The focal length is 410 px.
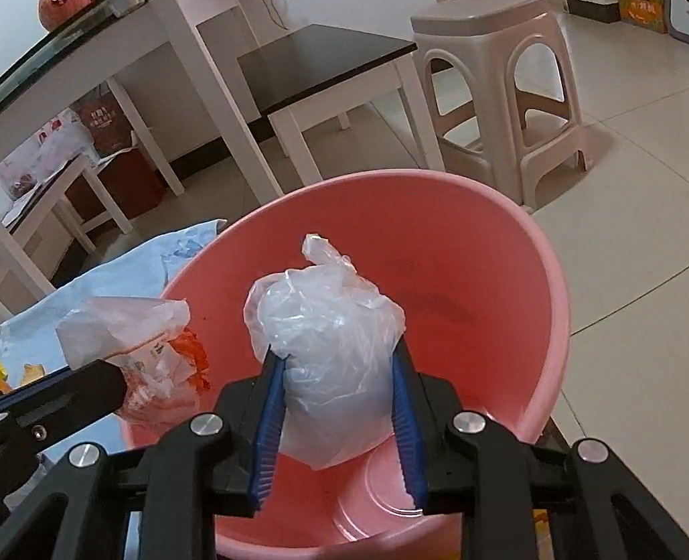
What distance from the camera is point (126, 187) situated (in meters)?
1.648

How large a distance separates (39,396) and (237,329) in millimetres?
170

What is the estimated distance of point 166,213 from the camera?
1.638 m

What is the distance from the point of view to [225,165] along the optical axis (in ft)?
5.735

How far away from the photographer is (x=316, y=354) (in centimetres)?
11.1

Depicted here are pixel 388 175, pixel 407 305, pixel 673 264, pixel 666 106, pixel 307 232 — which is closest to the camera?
pixel 388 175

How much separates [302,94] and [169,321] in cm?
62.4

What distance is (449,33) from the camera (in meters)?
0.705

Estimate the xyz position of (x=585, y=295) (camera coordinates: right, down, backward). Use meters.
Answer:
(0.459, 0.038, -0.693)

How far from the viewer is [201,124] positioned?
1713 mm

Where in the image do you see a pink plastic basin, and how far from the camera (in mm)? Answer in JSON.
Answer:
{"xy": [510, 285], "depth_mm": 203}

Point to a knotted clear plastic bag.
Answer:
[329,332]

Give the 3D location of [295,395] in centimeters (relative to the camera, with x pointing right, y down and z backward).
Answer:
(-1.3, 3.2, -11.1)

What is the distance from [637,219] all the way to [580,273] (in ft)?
0.741

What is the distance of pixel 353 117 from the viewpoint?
1.622m

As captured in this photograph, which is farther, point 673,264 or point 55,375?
point 673,264

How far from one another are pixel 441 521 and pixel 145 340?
0.111m

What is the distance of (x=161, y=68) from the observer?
1506mm

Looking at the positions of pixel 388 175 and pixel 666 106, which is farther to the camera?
pixel 666 106
